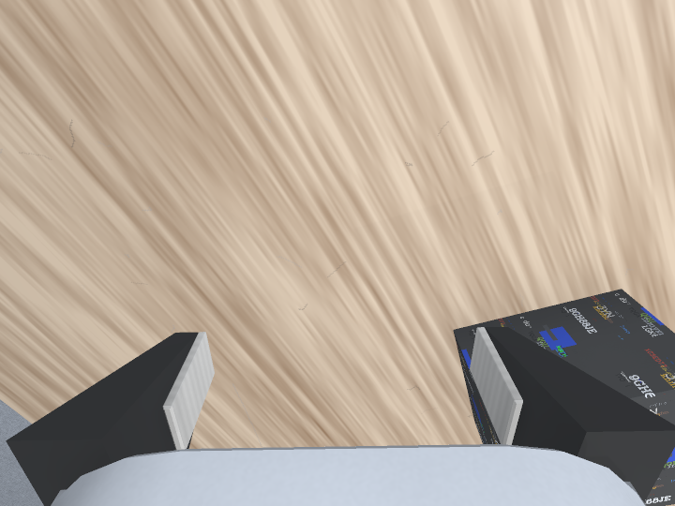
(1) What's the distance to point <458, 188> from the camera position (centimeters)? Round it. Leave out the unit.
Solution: 22
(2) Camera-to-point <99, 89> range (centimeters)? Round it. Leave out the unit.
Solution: 20
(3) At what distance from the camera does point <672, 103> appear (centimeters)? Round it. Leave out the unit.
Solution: 20
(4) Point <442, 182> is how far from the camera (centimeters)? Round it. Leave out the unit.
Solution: 22
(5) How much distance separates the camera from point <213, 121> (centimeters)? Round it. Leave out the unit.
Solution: 20
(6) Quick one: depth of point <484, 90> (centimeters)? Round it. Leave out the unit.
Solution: 19
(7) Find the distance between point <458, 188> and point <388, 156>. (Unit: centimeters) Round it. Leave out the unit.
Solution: 4
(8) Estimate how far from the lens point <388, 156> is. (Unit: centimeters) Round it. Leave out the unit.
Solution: 21
